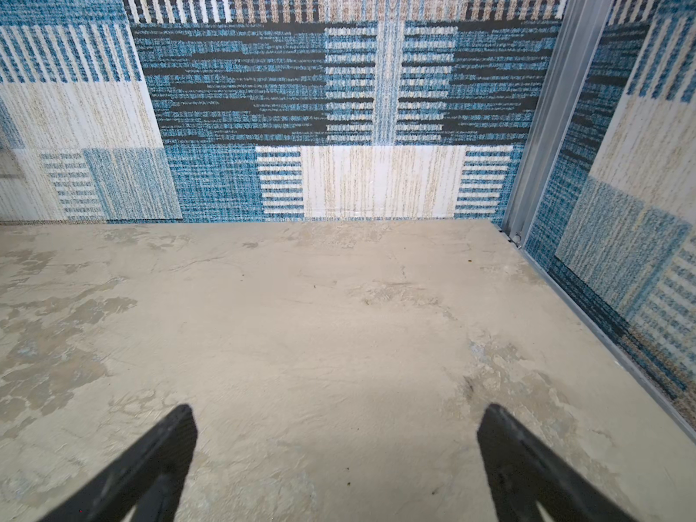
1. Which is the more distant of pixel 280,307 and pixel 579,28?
Pixel 579,28
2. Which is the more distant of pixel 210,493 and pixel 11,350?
Pixel 11,350
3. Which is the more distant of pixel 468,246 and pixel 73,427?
Pixel 468,246
